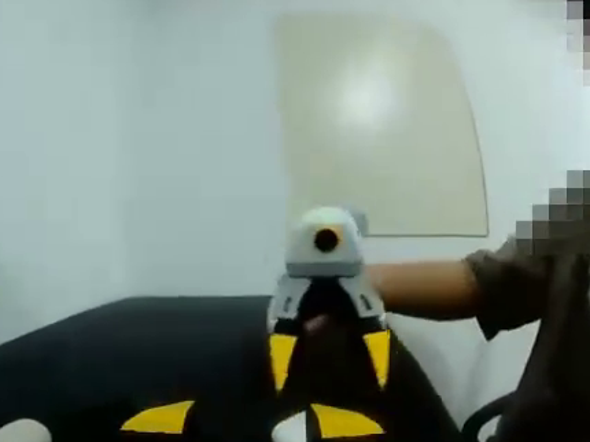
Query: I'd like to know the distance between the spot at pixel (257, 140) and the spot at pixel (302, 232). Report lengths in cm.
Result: Around 56.6cm.
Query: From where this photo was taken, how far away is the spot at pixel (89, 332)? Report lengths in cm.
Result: Around 40.8cm.
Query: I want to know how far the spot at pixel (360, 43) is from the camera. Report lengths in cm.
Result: Around 77.6cm.
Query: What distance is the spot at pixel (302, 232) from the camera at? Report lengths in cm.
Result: Around 27.2cm.
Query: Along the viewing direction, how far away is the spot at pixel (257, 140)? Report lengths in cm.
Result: Around 77.7cm.
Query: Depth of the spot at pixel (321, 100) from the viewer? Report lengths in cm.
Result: Around 77.3cm.
